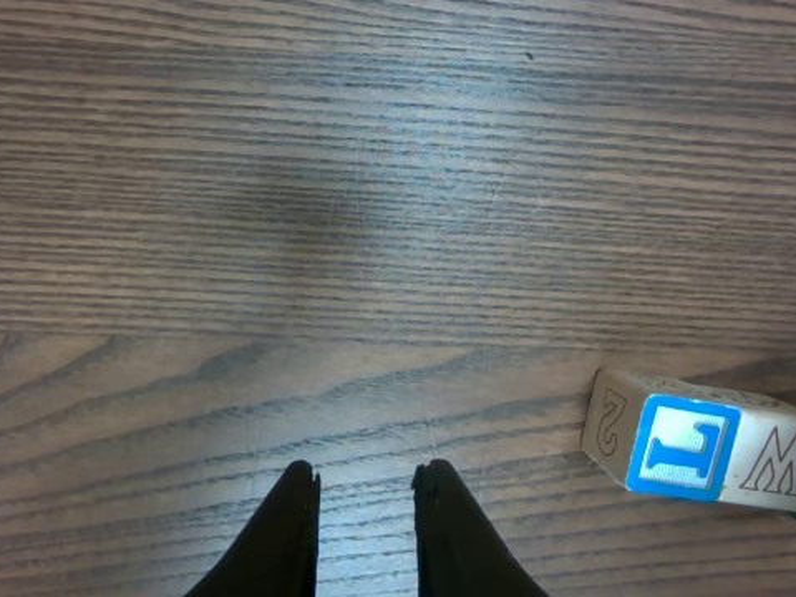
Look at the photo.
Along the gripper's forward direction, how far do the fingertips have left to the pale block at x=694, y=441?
5.2 cm.
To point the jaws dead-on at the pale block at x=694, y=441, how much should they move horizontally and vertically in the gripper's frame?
Right: 9.8 cm; down: 3.4 cm.
